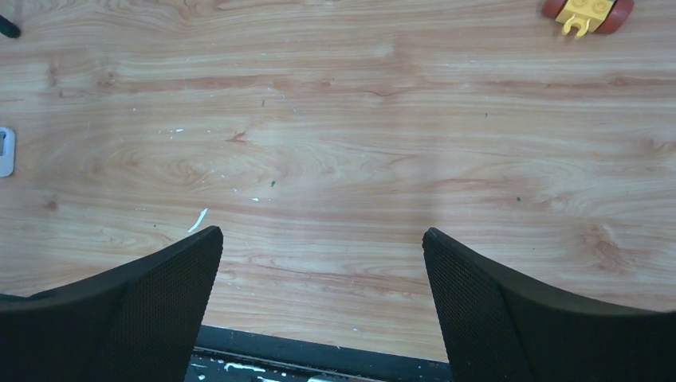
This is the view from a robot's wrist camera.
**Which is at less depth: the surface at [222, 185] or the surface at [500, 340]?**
the surface at [500, 340]

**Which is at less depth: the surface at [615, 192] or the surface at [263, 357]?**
the surface at [615, 192]

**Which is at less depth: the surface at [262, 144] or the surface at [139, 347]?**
the surface at [139, 347]

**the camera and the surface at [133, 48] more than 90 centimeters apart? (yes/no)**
no

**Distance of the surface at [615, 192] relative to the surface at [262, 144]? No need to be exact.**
about 33 centimeters

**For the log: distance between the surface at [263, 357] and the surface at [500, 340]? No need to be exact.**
about 32 centimeters

